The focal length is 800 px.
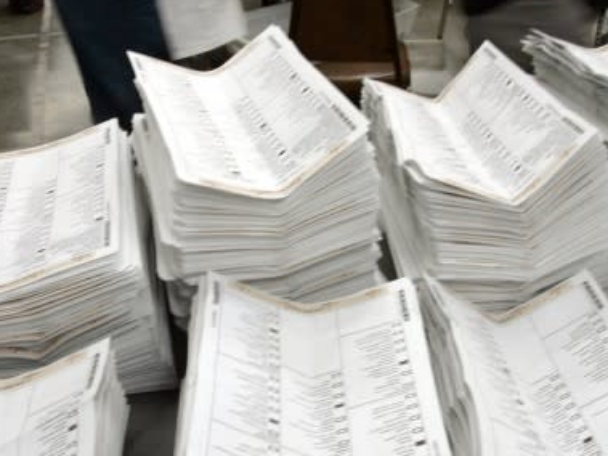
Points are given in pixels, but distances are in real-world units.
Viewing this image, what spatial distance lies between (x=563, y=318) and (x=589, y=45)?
894 mm

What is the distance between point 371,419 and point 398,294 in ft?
0.60

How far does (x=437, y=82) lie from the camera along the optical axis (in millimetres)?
3983

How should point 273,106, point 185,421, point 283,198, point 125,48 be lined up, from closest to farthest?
1. point 185,421
2. point 283,198
3. point 273,106
4. point 125,48

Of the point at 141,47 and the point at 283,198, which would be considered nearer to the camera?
the point at 283,198

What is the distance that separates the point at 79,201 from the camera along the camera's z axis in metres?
1.06

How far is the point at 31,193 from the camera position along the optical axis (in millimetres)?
1120

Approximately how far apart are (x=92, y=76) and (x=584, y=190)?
1632mm

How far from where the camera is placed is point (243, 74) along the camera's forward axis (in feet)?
3.90

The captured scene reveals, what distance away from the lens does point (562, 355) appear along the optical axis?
892 mm

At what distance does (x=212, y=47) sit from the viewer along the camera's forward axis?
194 cm

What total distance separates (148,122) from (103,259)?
264mm

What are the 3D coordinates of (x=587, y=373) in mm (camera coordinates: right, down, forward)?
(306, 156, 860)

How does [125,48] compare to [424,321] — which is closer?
[424,321]

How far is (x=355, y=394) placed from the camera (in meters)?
0.79

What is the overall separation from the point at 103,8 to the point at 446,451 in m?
1.68

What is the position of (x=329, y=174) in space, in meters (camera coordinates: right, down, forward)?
(0.03, -0.06, 0.90)

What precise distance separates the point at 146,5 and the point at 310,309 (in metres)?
1.40

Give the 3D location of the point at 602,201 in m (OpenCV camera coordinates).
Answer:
(0.36, -0.03, 0.95)

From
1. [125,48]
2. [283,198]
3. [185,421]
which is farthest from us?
[125,48]

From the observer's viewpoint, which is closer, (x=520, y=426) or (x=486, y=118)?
(x=520, y=426)

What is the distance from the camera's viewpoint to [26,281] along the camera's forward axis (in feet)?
2.98

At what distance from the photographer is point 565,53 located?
4.02 feet
